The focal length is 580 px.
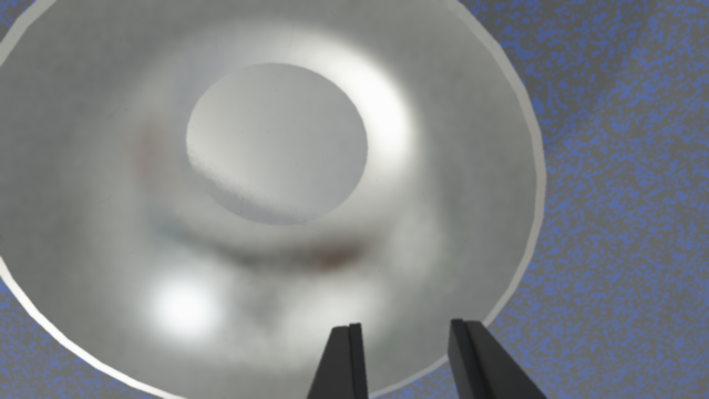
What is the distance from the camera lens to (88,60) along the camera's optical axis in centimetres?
19.0

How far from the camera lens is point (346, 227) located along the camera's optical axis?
0.259 meters

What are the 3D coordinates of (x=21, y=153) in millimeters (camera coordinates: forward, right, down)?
(190, -109, -15)

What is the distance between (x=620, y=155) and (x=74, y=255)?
22.9cm

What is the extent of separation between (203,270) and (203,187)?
3.7cm

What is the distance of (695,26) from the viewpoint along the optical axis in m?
0.226

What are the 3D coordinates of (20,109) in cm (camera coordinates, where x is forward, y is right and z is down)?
(18.0, -10.4, -2.8)

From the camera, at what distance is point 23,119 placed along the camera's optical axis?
18.4 cm

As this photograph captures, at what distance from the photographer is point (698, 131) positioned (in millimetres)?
250

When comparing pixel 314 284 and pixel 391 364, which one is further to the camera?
pixel 314 284

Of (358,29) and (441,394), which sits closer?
(358,29)

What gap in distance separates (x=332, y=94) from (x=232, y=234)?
0.258 feet

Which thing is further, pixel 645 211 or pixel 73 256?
pixel 645 211

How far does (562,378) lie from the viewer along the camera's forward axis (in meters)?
0.328

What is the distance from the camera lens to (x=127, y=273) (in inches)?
9.29

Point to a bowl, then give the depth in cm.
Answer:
(261,185), 24.8 cm

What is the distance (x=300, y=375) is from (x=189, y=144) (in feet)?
0.351

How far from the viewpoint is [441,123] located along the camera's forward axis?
0.220 metres
